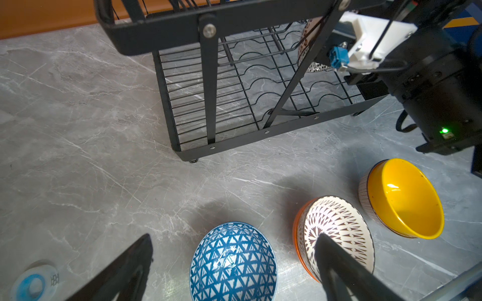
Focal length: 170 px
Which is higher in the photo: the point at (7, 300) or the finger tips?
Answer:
the finger tips
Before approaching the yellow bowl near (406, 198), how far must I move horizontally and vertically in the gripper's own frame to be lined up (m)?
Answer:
right: 0.293 metres, down: 0.115 metres
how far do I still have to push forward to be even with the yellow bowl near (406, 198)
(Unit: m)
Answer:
approximately 0.158 metres
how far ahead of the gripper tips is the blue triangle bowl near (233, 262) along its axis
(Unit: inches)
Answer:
approximately 3.8 inches
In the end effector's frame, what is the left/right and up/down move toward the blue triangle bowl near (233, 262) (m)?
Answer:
left: 0.003 metres, down: 0.183 metres
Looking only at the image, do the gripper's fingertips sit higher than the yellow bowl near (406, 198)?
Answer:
no
